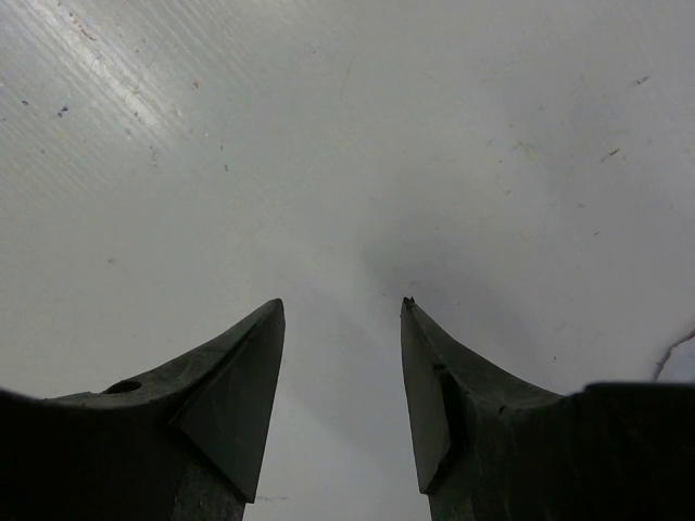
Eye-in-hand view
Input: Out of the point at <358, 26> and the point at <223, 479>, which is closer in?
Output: The point at <223, 479> is closer to the camera.
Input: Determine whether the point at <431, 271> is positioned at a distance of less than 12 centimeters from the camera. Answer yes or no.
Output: no
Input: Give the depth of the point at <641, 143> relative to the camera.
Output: Looks like 22.0 centimeters.
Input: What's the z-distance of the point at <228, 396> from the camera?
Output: I'd estimate 8.9 centimeters.
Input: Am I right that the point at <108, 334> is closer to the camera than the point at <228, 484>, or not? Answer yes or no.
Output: no
